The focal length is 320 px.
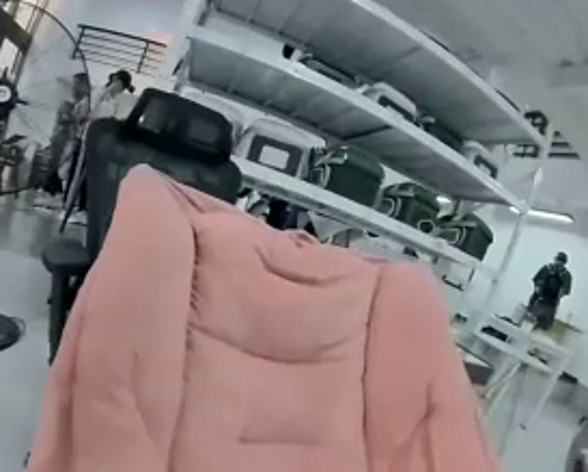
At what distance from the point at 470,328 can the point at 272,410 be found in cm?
167.3

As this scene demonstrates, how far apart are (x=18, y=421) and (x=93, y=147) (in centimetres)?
94.1

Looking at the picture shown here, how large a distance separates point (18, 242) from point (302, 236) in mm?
2084

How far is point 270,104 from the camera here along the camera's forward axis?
1783 millimetres

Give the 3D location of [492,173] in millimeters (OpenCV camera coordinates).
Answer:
(1192, -420, 1872)

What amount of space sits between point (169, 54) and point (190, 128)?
1.163 feet

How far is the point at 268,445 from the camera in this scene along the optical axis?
454mm

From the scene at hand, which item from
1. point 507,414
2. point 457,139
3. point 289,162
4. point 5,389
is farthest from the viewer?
point 507,414

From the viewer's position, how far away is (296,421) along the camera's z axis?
48.0 centimetres

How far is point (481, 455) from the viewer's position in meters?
0.411

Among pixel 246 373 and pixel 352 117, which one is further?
pixel 352 117

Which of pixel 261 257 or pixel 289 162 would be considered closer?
pixel 261 257

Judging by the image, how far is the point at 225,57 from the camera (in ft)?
4.215

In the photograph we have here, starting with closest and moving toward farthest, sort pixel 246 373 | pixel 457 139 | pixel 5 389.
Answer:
1. pixel 246 373
2. pixel 5 389
3. pixel 457 139

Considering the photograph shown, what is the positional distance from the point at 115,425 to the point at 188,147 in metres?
0.931

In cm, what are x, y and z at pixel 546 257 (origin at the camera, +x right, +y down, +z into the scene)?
(391.1, 15.2, 445.1)

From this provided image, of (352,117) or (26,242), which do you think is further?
(26,242)

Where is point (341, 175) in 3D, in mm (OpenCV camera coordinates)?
(216, -279, 1525)

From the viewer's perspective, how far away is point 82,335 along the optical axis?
0.280m

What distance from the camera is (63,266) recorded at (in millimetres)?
466

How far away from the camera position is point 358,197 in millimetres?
1561

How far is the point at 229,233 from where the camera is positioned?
52.1 centimetres

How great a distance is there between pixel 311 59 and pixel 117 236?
55.16 inches
